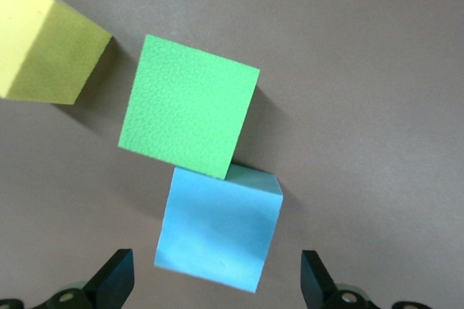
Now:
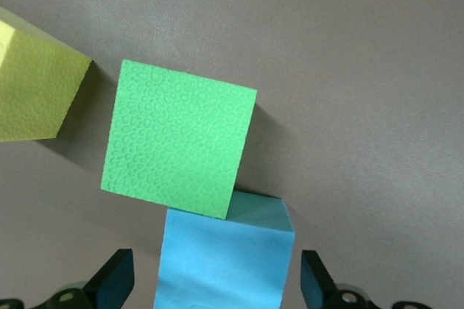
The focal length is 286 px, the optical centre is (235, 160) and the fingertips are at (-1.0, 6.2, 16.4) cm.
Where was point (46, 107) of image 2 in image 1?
[69, 75]
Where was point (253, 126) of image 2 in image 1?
[254, 107]
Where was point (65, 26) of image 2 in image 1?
[90, 2]
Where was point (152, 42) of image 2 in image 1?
[168, 23]
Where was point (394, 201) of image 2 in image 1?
[374, 184]
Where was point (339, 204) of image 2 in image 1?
[325, 183]
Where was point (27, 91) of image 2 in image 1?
[56, 57]
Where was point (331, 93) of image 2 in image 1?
[325, 82]
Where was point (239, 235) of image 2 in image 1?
[234, 195]
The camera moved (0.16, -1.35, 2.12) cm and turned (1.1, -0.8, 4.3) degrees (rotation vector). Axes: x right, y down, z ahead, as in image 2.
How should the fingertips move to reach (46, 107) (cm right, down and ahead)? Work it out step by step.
Same point in image 1: (69, 75)
Lens distortion: small
With the camera's turn undone = (69, 75) rotated by (-1.1, 0.8, -4.3) degrees = (70, 94)
Shift in x = 70 − 46 = 24 px
Pixels from centre = 70 − 235 = -165 px
Depth = (focal length × move right − pixels from centre × move ahead) ÷ shift = (286 × 0.16 − (-165) × 2.12) ÷ 24 = (45.76 − (-349.8)) ÷ 24 = 395.56 ÷ 24 = 16.5 cm
Right of the camera = (x − centre x) × depth ÷ focal length = (46 − 235) × 16.5 ÷ 286 = -10.9 cm
Down from the camera = (y − centre y) × depth ÷ focal length = (107 − 160) × 16.5 ÷ 286 = -3.1 cm
Offset = (right, down, depth) − fingertips = (-10.9, -3.1, 16.5) − (-1.0, 6.2, 16.4) = (-9.9, -9.3, 0.1) cm
If I closed now, would that point be between the fingertips? no
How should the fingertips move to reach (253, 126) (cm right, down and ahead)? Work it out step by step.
Same point in image 1: (254, 107)
Lens distortion: small
With the camera's turn undone = (254, 107) rotated by (-1.1, 0.8, -4.3) degrees = (254, 111)
Shift in y = 111 − 126 = -15 px
Pixels from centre = 111 − 160 = -49 px
Depth = (focal length × move down − pixels from centre × move ahead) ÷ shift = (286 × (-1.35) − (-49) × 2.12) ÷ (-15) = (-386.1 − (-103.88)) ÷ (-15) = -282.22 ÷ (-15) = 18.8 cm
Right of the camera = (x − centre x) × depth ÷ focal length = (253 − 235) × 18.8 ÷ 286 = 1.2 cm
Down from the camera = (y − centre y) × depth ÷ focal length = (126 − 160) × 18.8 ÷ 286 = -2.2 cm
Offset = (right, down, depth) − fingertips = (1.2, -2.2, 18.8) − (-1.0, 6.2, 16.4) = (2.2, -8.4, 2.4) cm
If I closed now, would that point be between the fingertips? no
